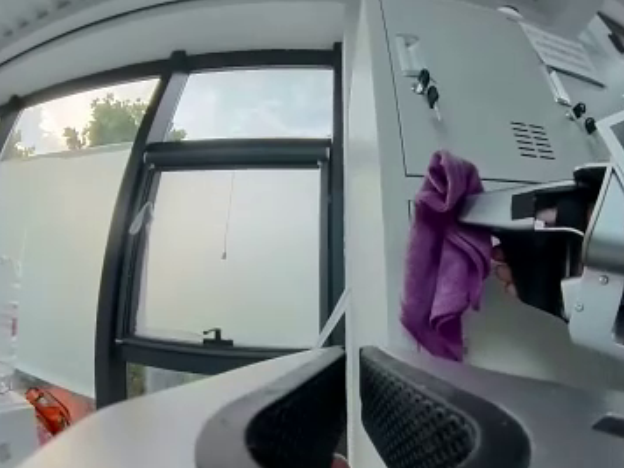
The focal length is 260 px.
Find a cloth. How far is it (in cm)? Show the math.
Position in the image: (446, 256)
Endpoints: (408, 250), (491, 261)
Span in the image = √((491 − 408)² + (261 − 250)²) = 84 px
Actual span ≈ 6.9 cm
Distance from the camera = focal length × actual span ÷ span in the image = 260 × 6.9 ÷ 84 = 21.4 cm
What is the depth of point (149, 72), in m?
1.240
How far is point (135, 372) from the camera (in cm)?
81.7
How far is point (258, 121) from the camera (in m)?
1.208
